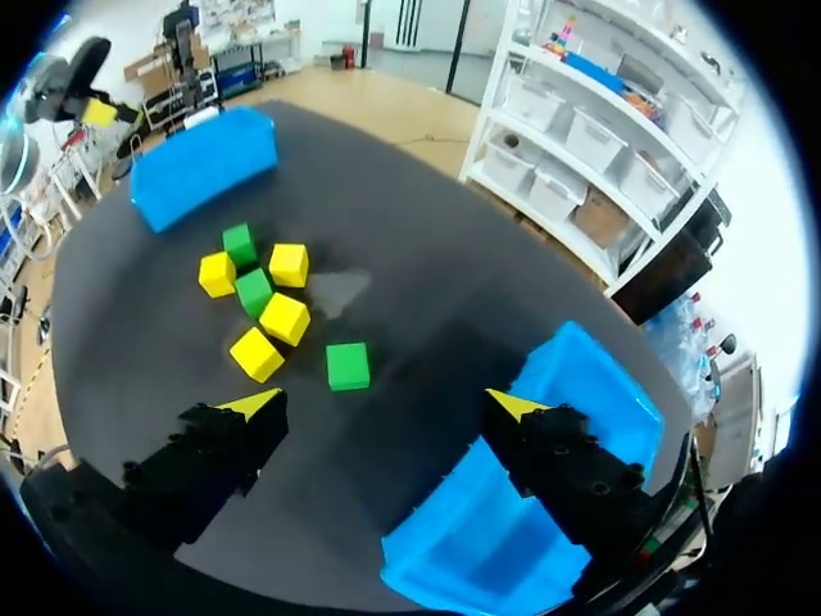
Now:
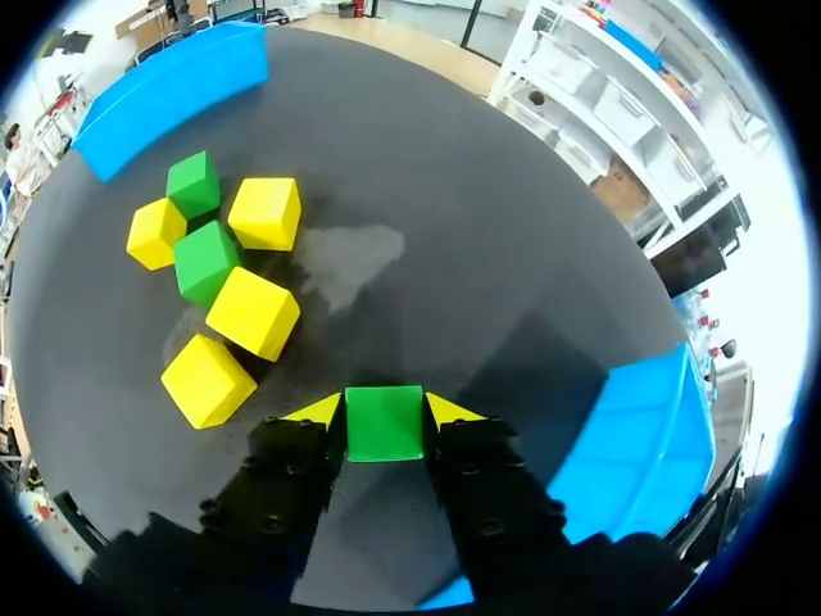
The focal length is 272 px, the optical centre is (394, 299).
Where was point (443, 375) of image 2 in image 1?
[392, 354]
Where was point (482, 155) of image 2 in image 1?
[427, 218]
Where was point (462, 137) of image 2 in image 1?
[413, 206]
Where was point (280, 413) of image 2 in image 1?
[297, 375]
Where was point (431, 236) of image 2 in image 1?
[386, 276]
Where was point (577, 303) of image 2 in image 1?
[493, 310]
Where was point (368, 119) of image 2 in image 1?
[350, 199]
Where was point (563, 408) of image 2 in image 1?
[482, 379]
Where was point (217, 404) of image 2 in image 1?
[264, 362]
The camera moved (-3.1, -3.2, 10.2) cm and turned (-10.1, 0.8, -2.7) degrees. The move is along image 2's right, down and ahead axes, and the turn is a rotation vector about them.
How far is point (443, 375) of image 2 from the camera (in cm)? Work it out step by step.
Match in image 1: (392, 354)
Lens distortion: small
Without the rotation = (392, 354) rotated by (10.1, -0.8, 2.7) degrees = (387, 305)
Disparity in y = 305 - 375 = -70 px
Pixels from centre = 305 - 299 = 6 px
Depth = (focal length · move down - pixels from centre · move ahead) / disparity = (272 · (-3.2) - 6 · 10.2) / (-70) = (-870.4 - 61.2) / (-70) = -931.6 / (-70) = 13.3 cm
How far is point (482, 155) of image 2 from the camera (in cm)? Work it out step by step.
Match in image 1: (427, 218)
Lens distortion: too large to triangulate
Estimated depth ≈ 18.7 cm
